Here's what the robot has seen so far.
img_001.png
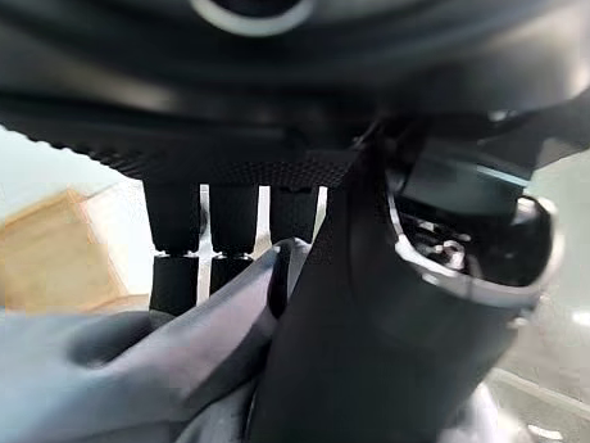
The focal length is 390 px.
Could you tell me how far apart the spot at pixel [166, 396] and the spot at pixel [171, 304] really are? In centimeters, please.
About 5.3 cm, straight-line.

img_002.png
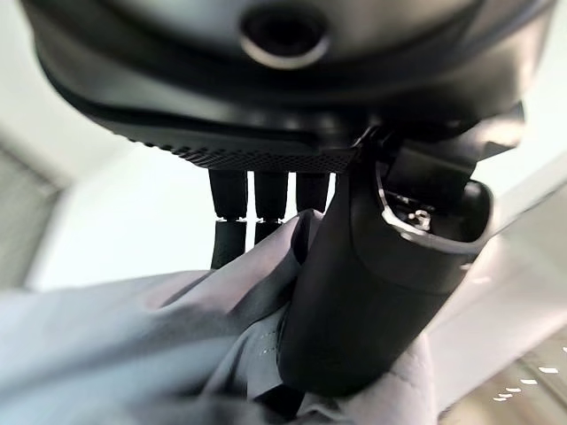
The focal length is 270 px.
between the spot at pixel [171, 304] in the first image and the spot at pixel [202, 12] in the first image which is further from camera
That would be the spot at pixel [171, 304] in the first image.

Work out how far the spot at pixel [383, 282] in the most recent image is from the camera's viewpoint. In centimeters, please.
The spot at pixel [383, 282] in the most recent image sits about 6.1 cm away.

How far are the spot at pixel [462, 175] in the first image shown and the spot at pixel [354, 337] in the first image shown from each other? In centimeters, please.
The distance is about 3.0 cm.

